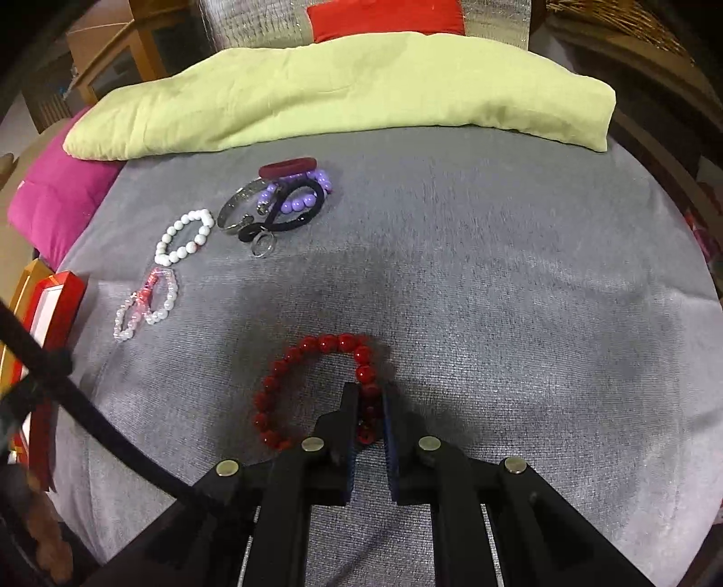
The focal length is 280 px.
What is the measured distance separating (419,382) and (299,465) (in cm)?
7.2

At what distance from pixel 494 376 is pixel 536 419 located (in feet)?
0.10

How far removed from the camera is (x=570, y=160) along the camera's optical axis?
209mm

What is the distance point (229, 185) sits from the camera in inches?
8.98

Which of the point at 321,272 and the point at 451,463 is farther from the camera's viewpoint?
the point at 321,272

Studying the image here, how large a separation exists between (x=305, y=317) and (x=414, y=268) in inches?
2.61

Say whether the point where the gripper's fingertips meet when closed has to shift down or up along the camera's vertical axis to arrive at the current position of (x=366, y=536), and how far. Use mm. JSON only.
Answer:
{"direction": "down", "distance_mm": 58}

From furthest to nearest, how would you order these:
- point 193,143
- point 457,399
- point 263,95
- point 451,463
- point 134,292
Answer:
point 193,143, point 263,95, point 134,292, point 457,399, point 451,463

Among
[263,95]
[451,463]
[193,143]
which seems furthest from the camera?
[193,143]

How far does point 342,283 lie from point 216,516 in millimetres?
129

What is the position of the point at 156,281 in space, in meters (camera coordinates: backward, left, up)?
(-0.183, 0.175, 0.031)

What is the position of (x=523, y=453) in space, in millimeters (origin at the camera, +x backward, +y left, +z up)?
(-101, -72, -62)

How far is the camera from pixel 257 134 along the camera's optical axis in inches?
10.40

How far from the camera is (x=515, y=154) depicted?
0.687 feet

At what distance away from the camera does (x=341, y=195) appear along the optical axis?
193 millimetres

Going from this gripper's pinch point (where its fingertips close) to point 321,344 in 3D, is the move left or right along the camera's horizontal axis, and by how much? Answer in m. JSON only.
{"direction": "left", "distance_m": 0.022}

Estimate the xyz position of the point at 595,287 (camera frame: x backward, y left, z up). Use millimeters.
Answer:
(-138, -153, 20)

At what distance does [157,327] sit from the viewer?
160mm

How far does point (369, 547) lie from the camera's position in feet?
0.29

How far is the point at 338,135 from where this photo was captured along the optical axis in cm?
25.1

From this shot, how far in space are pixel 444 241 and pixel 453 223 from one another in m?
0.02

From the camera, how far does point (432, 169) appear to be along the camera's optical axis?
0.20 metres

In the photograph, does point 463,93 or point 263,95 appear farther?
point 263,95

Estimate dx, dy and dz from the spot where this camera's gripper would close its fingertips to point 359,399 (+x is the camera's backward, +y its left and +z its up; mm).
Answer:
(19, 4, 3)

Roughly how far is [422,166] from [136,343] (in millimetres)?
267

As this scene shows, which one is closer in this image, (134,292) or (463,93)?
(134,292)

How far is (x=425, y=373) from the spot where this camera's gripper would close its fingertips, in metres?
0.03
